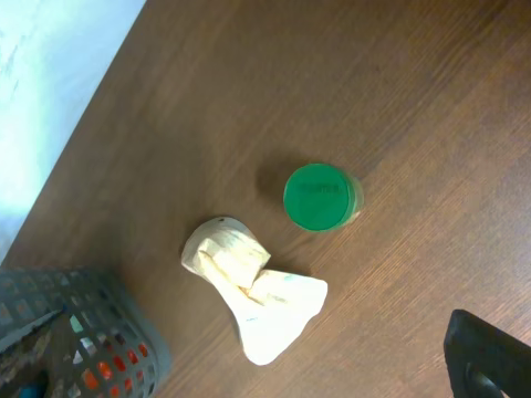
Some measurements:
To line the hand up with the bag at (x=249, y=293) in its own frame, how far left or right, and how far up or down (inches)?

You'd move 0.7 in left and 7.6 in down.

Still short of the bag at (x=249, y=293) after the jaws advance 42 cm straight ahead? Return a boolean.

false

